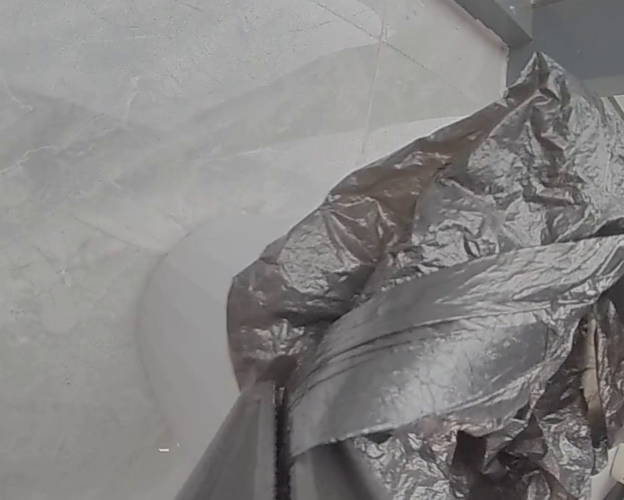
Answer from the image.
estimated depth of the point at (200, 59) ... 296 mm
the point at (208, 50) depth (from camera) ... 298 mm
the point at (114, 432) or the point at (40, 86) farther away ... the point at (114, 432)
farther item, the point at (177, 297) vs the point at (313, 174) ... the point at (313, 174)
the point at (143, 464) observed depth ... 324 mm
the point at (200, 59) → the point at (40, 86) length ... 127 mm
